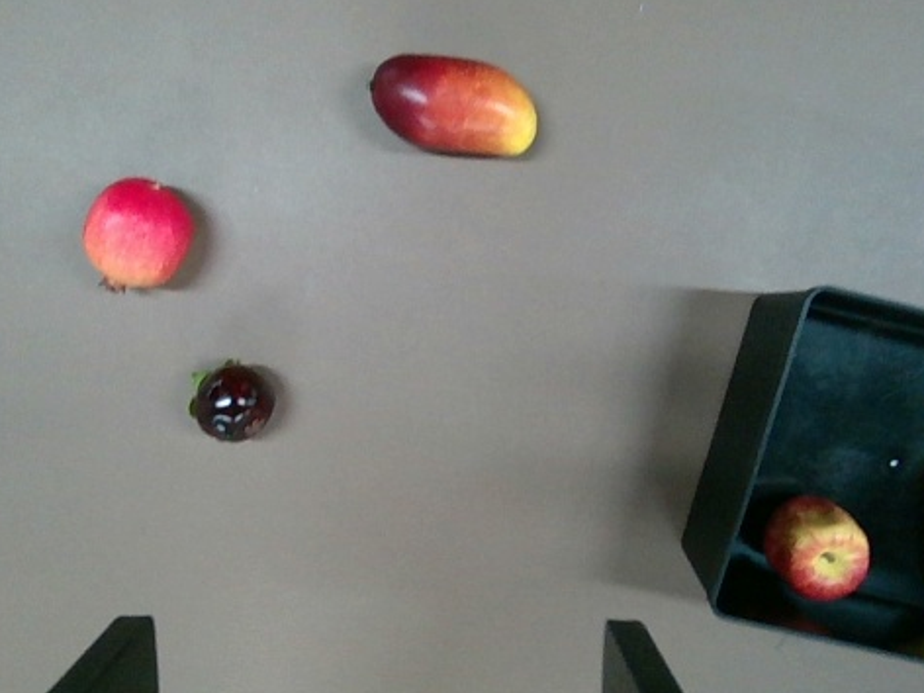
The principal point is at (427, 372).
Where is the apple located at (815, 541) located with respect to the camera? Answer as x, y, z in centimetres, with axes x right, y down, z forward.
Answer:
28.6, 12.4, 55.5
